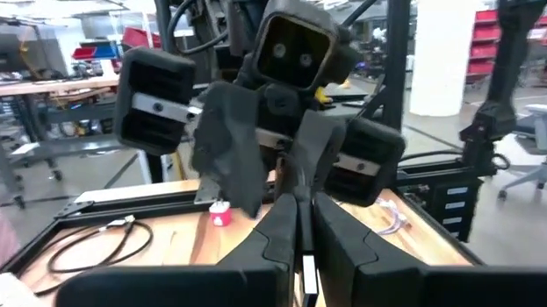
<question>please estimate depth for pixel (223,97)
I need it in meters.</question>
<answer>The camera is 0.162 m from pixel (223,97).</answer>
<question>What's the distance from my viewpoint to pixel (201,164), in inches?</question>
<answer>Its depth is about 6.8 in.</answer>
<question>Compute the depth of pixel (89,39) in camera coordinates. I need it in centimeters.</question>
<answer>The depth is 403.9 cm.</answer>
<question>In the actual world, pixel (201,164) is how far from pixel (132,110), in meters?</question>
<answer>About 0.058 m apart.</answer>
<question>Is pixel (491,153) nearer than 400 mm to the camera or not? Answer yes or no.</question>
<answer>No</answer>
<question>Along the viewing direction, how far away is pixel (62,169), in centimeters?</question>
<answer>I'd estimate 338.3 cm.</answer>
